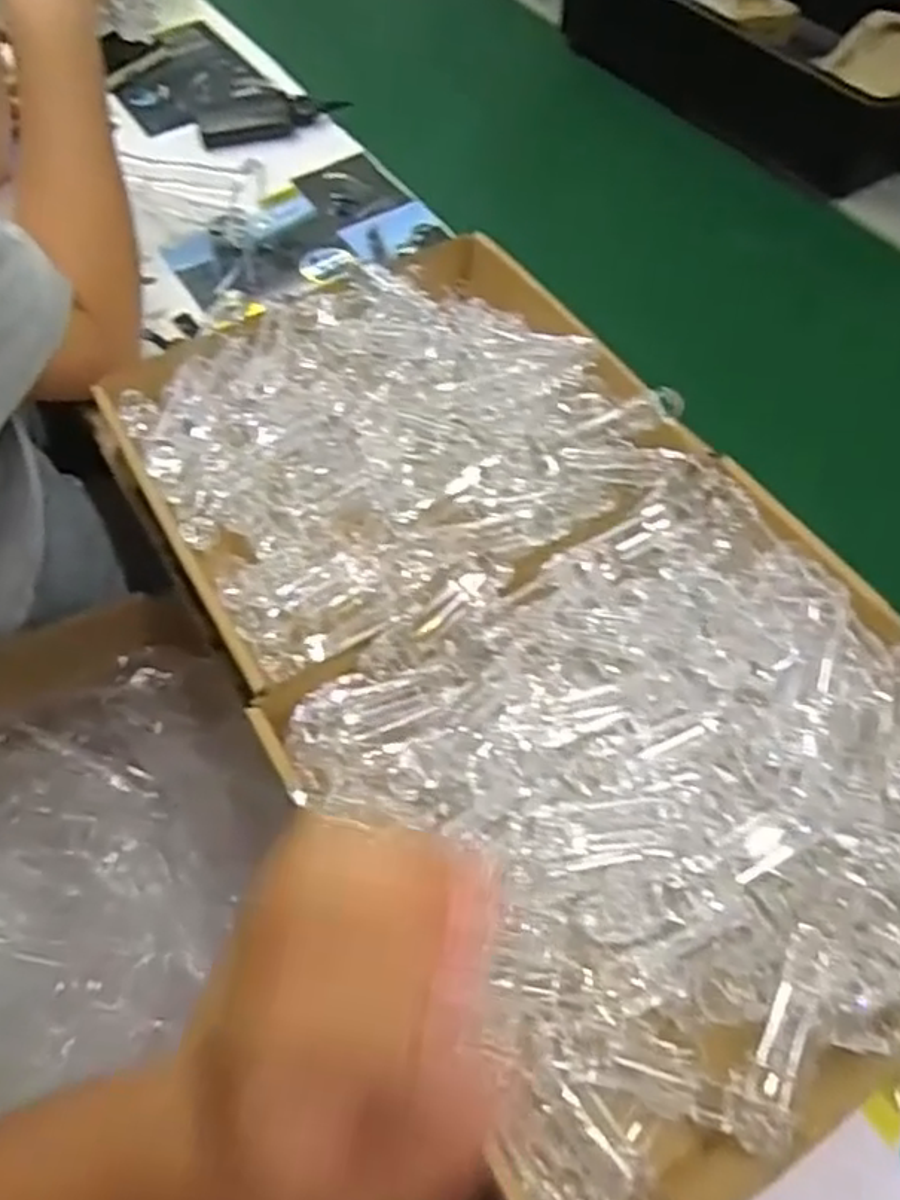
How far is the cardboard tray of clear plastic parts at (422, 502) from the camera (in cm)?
59.2
